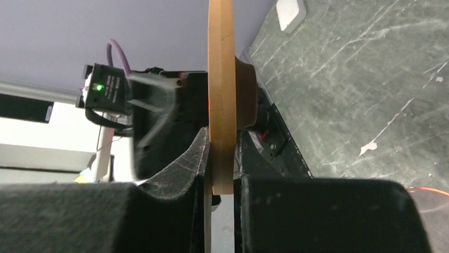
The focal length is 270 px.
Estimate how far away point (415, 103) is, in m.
0.362
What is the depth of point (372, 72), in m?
0.433
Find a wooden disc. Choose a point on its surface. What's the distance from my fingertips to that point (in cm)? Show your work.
Where the fingertips would meet: at (228, 134), depth ≈ 14.9 cm
Wooden disc: at (222, 79), depth ≈ 11.9 cm
Ahead = object depth - fingertip depth = 11.9 - 14.9 = -3.0 cm
Right of the fingertips ≈ -0.2 cm
Down from the fingertips ≈ -2.8 cm
Total distance = √(ahead² + right² + down²) = √((-3.0)² + (-0.2)² + (-2.8)²) = 4.1 cm
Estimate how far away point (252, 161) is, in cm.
9.5
